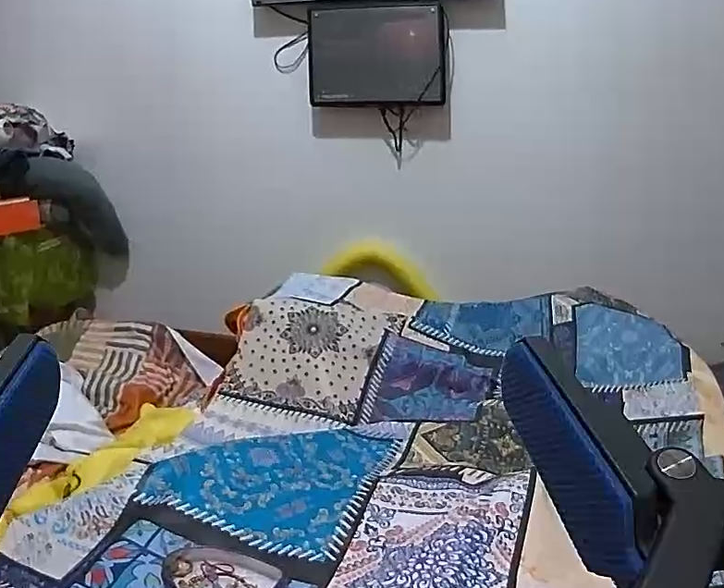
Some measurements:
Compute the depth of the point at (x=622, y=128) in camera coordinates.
roughly 1.53 m
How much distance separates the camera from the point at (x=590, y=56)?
roughly 1.47 m
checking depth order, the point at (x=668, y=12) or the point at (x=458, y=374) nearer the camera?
the point at (x=458, y=374)
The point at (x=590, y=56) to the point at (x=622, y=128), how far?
roughly 0.23 m
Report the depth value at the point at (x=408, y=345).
roughly 0.95 m
